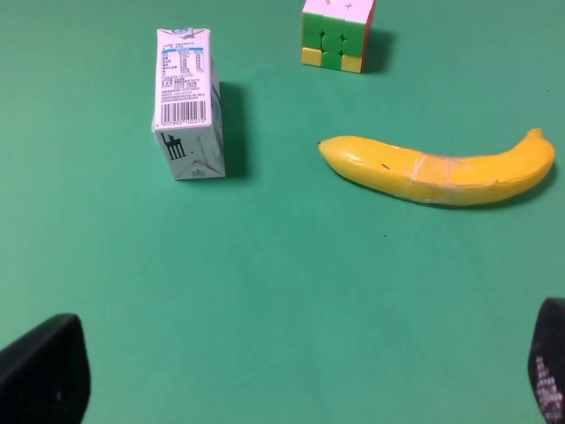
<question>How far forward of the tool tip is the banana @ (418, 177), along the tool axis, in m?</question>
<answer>0.271</answer>
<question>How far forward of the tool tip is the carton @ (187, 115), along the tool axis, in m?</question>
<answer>0.274</answer>
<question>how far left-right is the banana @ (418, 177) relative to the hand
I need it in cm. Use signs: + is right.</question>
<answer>9.5</answer>
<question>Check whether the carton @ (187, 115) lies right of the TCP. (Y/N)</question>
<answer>N</answer>
